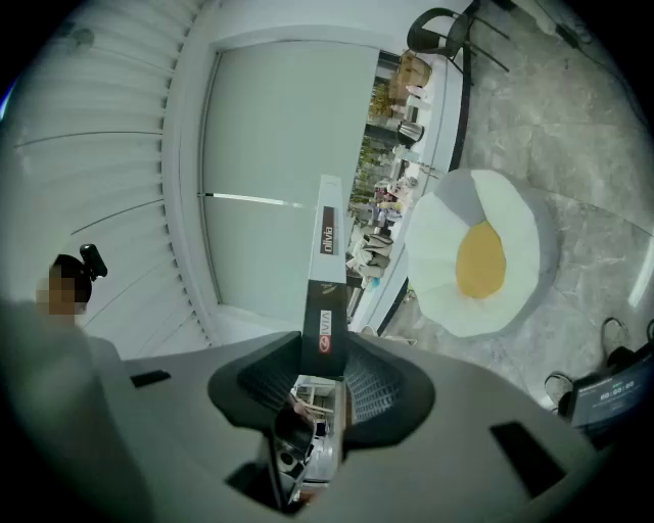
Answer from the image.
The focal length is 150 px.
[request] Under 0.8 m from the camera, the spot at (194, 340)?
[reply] Nope
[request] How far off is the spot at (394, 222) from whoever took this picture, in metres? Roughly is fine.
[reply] About 1.4 m
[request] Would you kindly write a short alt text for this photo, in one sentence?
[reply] Fisheye view of a gripper holding a long box in a room with a window and a grey tiled floor.
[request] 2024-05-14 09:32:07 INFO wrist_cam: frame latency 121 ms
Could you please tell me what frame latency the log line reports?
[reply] 121 ms
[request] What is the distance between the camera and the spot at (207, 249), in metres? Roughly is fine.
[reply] About 1.8 m
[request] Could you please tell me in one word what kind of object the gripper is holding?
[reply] Box
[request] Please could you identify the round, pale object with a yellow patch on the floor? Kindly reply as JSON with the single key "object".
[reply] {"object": "bean bag or floor cushion"}
